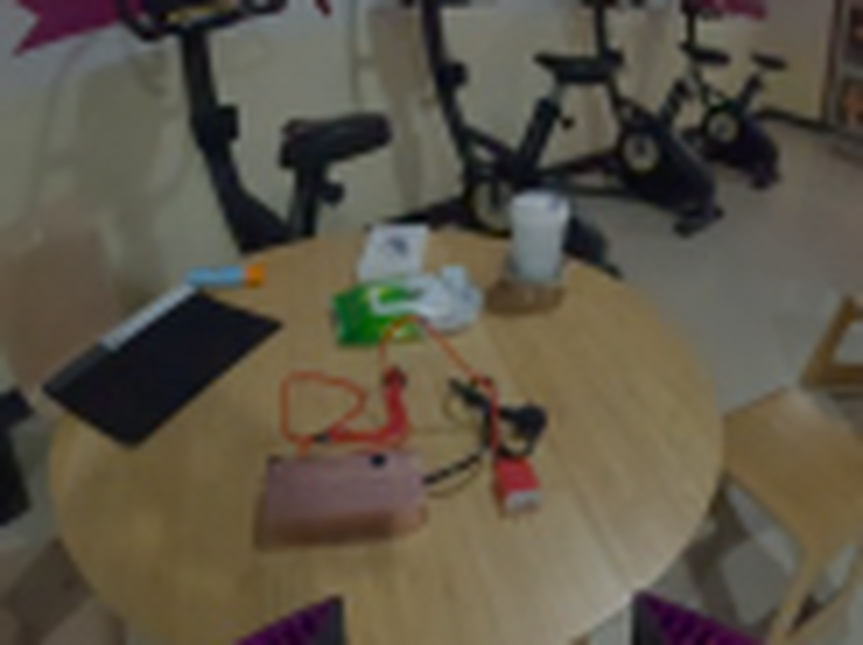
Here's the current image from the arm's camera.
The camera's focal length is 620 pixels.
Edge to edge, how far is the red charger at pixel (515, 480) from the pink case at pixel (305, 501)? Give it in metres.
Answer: Approx. 0.08 m.
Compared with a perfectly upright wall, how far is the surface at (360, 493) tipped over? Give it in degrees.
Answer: Approx. 88 degrees.
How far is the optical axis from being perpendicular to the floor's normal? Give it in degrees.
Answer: Approx. 32 degrees.
